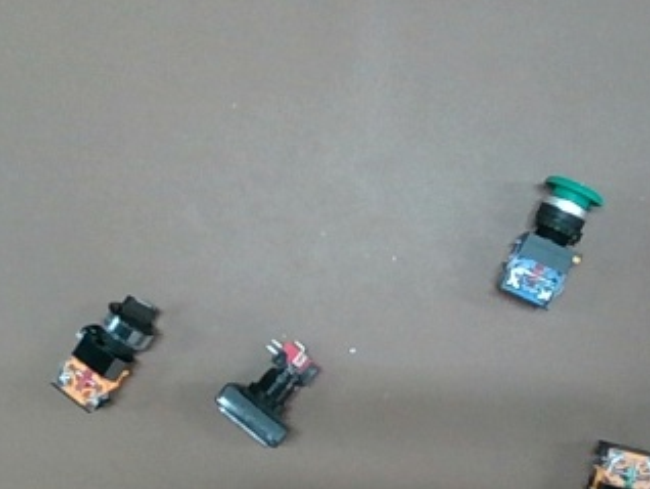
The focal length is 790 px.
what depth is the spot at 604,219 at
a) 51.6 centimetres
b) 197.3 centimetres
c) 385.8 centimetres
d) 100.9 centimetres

a)

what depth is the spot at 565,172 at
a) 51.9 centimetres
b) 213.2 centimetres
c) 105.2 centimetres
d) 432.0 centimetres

a)

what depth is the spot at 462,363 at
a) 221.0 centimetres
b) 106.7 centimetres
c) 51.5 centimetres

c)

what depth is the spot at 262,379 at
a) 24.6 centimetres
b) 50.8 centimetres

b)

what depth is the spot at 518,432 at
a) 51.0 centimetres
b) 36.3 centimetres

a)

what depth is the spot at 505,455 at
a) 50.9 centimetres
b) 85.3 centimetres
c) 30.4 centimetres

a)

